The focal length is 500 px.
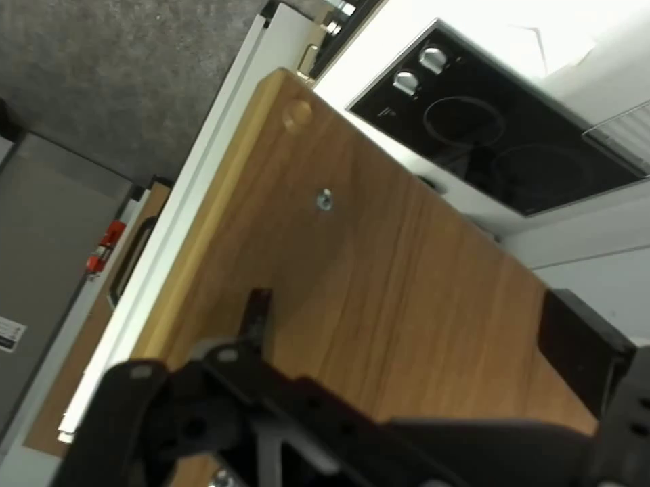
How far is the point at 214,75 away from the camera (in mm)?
2170

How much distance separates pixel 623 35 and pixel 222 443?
0.80 metres

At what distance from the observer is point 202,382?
0.367 feet

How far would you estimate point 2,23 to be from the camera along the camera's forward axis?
7.590 feet

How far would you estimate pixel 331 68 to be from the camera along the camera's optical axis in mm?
950

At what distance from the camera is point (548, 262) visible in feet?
3.79

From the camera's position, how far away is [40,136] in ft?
11.45

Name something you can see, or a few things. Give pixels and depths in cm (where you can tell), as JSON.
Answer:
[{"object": "brown wooden panel", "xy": [406, 264]}, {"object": "cooktop", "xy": [473, 128], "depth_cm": 98.1}]

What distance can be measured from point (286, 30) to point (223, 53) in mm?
412

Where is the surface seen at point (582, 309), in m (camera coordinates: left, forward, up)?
(-0.072, 0.142, -0.018)

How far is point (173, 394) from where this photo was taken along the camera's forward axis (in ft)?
0.36

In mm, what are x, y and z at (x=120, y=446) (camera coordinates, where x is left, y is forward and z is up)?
(36, 86, -36)

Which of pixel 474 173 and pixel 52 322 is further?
pixel 52 322

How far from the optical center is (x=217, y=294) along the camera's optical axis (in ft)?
0.51

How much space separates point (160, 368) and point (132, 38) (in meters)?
2.34

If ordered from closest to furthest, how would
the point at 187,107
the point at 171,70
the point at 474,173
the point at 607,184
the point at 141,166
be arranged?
the point at 607,184 → the point at 474,173 → the point at 171,70 → the point at 187,107 → the point at 141,166

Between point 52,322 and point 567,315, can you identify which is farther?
point 52,322

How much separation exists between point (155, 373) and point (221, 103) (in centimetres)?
165.7
